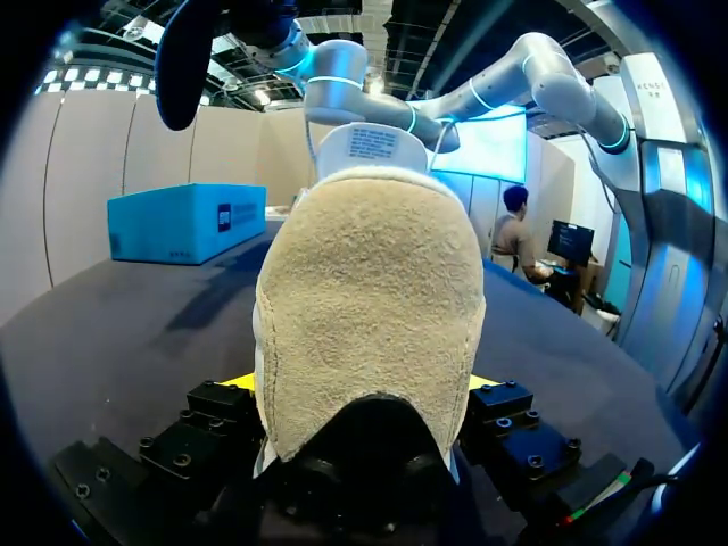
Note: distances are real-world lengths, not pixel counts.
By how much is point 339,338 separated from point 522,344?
0.232 metres

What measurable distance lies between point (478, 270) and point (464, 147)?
196.7 centimetres

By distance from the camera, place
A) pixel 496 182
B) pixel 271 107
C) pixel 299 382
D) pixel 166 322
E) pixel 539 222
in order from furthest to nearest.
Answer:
1. pixel 271 107
2. pixel 539 222
3. pixel 496 182
4. pixel 166 322
5. pixel 299 382

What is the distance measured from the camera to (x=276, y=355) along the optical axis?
0.066 metres

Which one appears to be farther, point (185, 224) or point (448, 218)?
point (185, 224)

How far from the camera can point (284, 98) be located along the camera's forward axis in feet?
14.038

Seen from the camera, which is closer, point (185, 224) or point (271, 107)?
point (185, 224)

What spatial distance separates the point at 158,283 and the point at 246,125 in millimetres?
2679

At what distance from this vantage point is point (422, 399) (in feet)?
0.212

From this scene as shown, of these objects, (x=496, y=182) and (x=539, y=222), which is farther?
(x=539, y=222)

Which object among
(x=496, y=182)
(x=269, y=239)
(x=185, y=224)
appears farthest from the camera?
(x=496, y=182)

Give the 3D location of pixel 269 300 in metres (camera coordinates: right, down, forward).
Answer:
(-0.028, 0.007, 0.069)

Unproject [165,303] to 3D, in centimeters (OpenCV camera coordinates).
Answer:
(-23.1, 2.8, 21.3)

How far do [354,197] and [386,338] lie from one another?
41 millimetres

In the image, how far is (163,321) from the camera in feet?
0.589

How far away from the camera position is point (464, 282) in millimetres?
70

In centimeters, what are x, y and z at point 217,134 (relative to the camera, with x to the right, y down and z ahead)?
(-149.1, -149.6, 183.5)

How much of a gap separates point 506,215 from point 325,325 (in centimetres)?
206.1

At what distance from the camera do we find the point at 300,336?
66 millimetres

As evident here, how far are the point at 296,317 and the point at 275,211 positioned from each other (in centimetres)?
196.9

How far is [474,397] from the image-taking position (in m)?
0.080

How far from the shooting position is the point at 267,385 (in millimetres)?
65

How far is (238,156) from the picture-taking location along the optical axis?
84.24 inches
